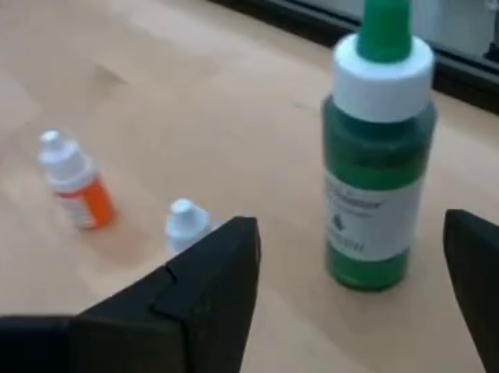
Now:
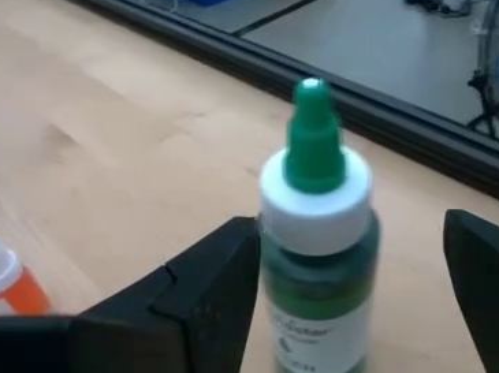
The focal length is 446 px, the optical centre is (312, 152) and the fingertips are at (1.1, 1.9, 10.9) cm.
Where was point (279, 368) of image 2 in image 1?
[330, 253]
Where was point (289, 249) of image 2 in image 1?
[352, 115]
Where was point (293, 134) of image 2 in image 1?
[368, 3]
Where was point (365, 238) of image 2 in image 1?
[423, 116]
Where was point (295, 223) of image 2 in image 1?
[363, 88]
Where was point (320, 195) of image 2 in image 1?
[387, 65]
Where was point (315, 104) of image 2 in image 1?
out of view
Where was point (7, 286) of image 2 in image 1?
[83, 186]
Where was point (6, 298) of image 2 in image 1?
[82, 197]
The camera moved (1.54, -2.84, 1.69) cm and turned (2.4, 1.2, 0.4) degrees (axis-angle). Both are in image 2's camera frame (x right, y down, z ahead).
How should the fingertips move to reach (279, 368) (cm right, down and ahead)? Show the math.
Match in image 1: (330, 253)
Lens distortion: small
Without the rotation = (330, 253) rotated by (-2.4, -1.2, -0.4) degrees = (322, 273)
Disparity in y = 273 − 368 = -95 px
Pixels from centre = 273 − 152 = 121 px
Depth = (focal length × move down − pixels from centre × move ahead) ÷ disparity = (446 × (-2.84) − 121 × 1.69) ÷ (-95) = (-1266.64 − 204.49) ÷ (-95) = -1471.13 ÷ (-95) = 15.5 cm
Right of the camera = (x − centre x) × depth ÷ focal length = (279 − 312) × 15.5 ÷ 446 = -1.1 cm
Down from the camera = (y − centre y) × depth ÷ focal length = (368 − 152) × 15.5 ÷ 446 = 7.5 cm
From the fingertips = (right, down, depth) − fingertips = (-1.1, 7.5, 15.5) − (1.1, 1.9, 10.9) = (-2.2, 5.6, 4.6) cm
Between the fingers? no
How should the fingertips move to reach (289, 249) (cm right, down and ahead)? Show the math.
Match in image 1: (352, 115)
Lens distortion: small
Without the rotation = (352, 115) rotated by (-2.4, -1.2, -0.4) degrees = (342, 134)
Disparity in y = 134 − 249 = -115 px
Pixels from centre = 134 − 152 = -18 px
Depth = (focal length × move down − pixels from centre × move ahead) ÷ disparity = (446 × (-2.84) − (-18) × 1.69) ÷ (-115) = (-1266.64 − (-30.42)) ÷ (-115) = -1236.22 ÷ (-115) = 10.7 cm
Right of the camera = (x − centre x) × depth ÷ focal length = (289 − 312) × 10.7 ÷ 446 = -0.6 cm
Down from the camera = (y − centre y) × depth ÷ focal length = (249 − 152) × 10.7 ÷ 446 = 2.3 cm
From the fingertips = (right, down, depth) − fingertips = (-0.6, 2.3, 10.7) − (1.1, 1.9, 10.9) = (-1.7, 0.4, -0.2) cm
Between the fingers? yes
